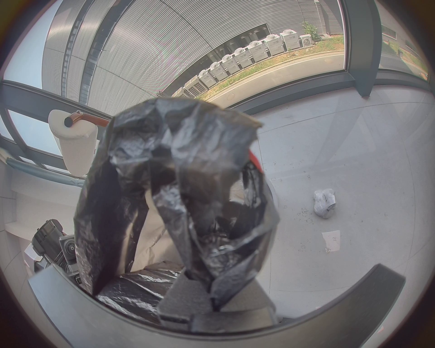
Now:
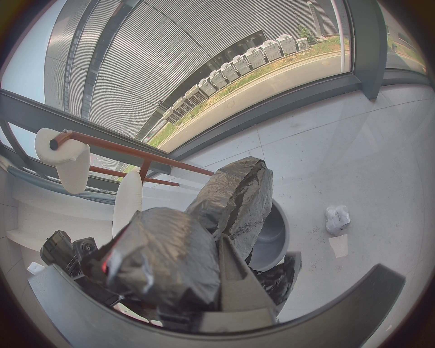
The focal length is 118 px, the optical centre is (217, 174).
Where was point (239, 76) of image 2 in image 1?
[240, 68]
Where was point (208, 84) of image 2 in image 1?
[208, 75]
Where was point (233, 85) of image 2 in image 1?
[234, 77]
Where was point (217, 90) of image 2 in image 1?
[217, 81]
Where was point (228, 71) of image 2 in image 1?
[229, 63]
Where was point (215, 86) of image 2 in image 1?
[215, 78]
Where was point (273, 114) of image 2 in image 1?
[269, 105]
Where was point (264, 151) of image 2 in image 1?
[259, 139]
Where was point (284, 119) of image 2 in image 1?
[279, 111]
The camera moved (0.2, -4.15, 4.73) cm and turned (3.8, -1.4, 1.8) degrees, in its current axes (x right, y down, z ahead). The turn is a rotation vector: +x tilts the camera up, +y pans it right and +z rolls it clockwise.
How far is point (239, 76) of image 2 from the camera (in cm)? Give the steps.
Match in image 1: (240, 68)
Lens distortion: too large to triangulate
Estimated depth ≈ 44.9 cm
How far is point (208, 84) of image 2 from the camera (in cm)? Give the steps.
Match in image 1: (208, 75)
Lens distortion: too large to triangulate
Estimated depth ≈ 48.9 cm
